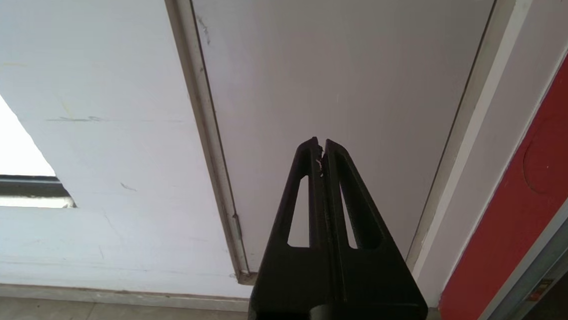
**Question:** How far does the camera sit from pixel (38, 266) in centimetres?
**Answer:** The camera is 116.3 centimetres from pixel (38, 266).

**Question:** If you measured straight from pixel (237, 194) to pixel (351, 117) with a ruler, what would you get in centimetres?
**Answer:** Around 36.8 centimetres, point to point.

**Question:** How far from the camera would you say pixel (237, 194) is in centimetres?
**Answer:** 85.8 centimetres or so.

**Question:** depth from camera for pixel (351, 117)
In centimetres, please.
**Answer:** 67.2 centimetres or so.

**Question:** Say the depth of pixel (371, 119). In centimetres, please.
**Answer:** 67.1 centimetres, roughly.

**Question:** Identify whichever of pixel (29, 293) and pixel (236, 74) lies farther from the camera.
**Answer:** Pixel (29, 293).

